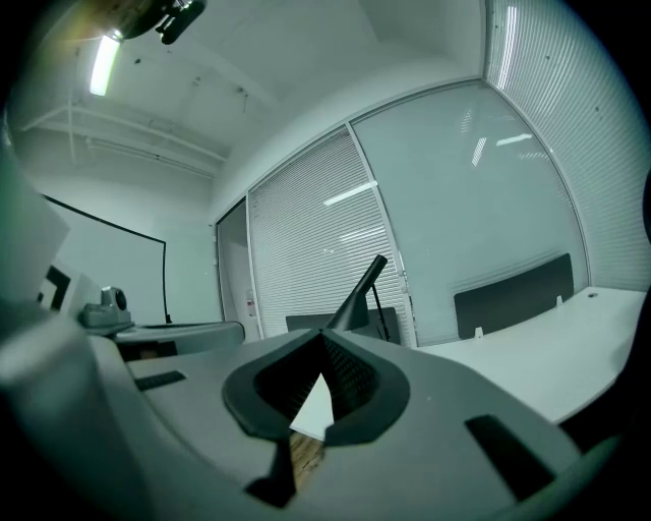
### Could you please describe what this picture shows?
A wide-angle view of a white office-like room with glass panels, blinds and a white desk, with a grey device with dark parts filling the foreground.

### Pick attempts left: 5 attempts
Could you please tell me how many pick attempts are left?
There are 5 attempts left.

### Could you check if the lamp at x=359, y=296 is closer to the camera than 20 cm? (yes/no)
No.

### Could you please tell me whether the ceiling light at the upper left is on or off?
Switched on

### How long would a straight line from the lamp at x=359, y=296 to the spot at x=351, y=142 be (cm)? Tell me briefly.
~108.5 cm

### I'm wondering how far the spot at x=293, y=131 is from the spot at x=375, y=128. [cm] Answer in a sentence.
My estimate is 84.4 cm.

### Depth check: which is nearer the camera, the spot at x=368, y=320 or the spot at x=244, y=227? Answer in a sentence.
The closer one is the spot at x=368, y=320.

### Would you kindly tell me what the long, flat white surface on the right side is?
It appears to be a white desk or tabletop.

